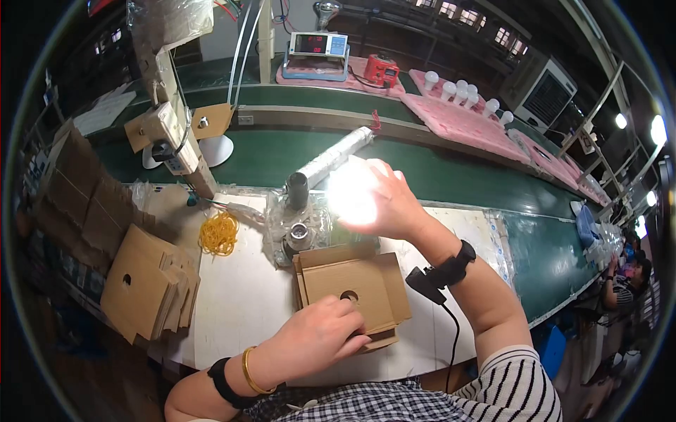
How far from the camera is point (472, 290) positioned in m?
0.25

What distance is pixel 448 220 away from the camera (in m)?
0.53

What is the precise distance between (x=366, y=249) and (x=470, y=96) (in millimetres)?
974

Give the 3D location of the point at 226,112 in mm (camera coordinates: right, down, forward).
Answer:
(-308, -258, 454)

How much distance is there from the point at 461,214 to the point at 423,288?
34.0cm

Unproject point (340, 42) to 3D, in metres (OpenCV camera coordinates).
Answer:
(-0.019, -0.628, 0.619)

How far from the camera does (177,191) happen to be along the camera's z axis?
42.4 centimetres

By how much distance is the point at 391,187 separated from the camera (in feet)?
1.01

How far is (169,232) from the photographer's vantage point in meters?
0.38

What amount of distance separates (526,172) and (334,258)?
3.292 feet

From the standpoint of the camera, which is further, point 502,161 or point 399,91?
point 399,91

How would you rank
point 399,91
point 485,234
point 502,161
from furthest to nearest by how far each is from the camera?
point 399,91, point 502,161, point 485,234

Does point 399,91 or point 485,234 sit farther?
point 399,91

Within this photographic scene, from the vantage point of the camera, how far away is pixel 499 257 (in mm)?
502

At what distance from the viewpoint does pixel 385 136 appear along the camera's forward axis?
62.8cm

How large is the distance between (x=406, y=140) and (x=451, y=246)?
0.46 meters

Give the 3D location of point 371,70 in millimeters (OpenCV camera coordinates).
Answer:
(105, -574, 741)

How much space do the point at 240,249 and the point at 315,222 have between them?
6.53 inches

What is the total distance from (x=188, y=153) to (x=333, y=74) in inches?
26.52

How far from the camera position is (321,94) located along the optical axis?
0.76 m

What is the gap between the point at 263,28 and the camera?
52.6 centimetres

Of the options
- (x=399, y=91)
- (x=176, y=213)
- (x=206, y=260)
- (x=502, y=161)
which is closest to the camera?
(x=206, y=260)

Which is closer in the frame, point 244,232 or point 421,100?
point 244,232
